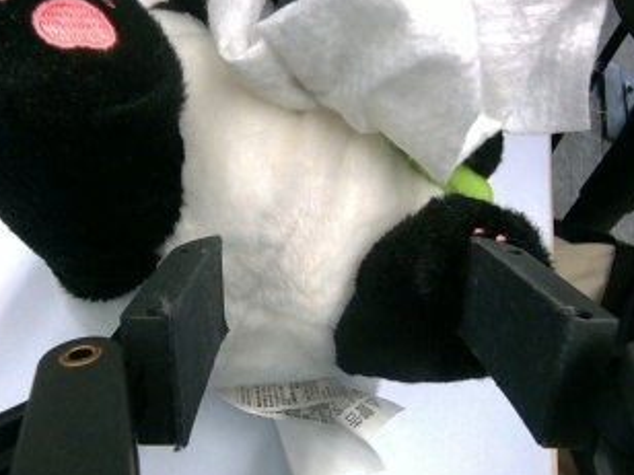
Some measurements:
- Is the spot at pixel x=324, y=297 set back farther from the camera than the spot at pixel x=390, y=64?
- Yep.
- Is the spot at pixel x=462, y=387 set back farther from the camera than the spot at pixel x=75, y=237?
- Yep.
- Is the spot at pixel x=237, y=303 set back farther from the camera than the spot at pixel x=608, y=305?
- Nope.
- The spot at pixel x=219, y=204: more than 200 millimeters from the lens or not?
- Nope.
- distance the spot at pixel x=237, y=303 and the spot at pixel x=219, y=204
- Roughly 29 millimeters.
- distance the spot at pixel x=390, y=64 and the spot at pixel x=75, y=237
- Roughly 80 millimeters.
